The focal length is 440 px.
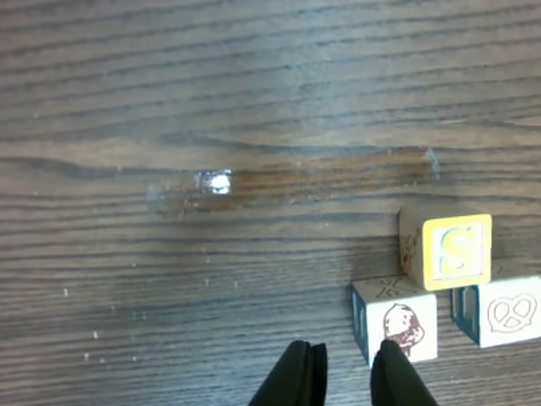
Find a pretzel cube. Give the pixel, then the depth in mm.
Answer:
(501, 309), 173 mm

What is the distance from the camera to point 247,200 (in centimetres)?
19.5

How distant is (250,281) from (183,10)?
11.8cm

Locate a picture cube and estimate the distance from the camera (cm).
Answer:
(393,321), 17.3 cm

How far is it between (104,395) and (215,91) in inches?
5.70

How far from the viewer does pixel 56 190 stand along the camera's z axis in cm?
19.3

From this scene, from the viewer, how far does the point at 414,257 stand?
0.181 metres

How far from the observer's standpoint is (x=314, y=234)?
198mm

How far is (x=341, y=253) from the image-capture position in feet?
0.655

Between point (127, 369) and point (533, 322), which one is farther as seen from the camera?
point (127, 369)

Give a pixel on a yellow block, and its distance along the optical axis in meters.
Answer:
[448, 249], 0.169 meters

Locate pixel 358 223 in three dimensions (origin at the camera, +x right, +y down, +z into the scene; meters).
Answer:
(0.041, 0.010, 0.198)

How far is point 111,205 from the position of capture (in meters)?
0.195

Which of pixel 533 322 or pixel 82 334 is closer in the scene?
pixel 533 322

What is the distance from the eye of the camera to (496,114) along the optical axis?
0.192 m

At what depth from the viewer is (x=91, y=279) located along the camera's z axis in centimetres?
19.9

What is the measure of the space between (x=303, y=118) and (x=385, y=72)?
1.64 inches

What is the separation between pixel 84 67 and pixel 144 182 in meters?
0.051

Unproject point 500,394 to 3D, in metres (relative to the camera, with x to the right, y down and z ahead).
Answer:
(0.122, 0.102, 0.212)
